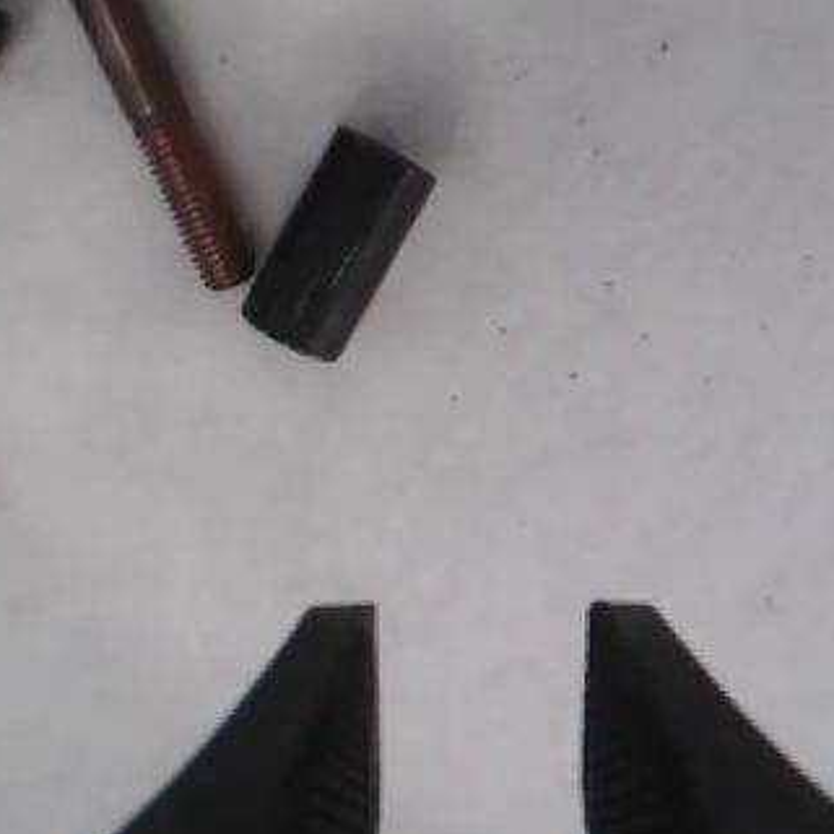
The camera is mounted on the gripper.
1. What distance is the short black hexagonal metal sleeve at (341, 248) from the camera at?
19.7 cm
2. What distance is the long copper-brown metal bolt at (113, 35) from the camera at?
19.0 cm
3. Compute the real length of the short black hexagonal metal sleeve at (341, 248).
3.5 cm
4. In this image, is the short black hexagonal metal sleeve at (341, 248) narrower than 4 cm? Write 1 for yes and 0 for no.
1
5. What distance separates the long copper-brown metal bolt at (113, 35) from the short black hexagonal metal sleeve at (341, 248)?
4.6 cm
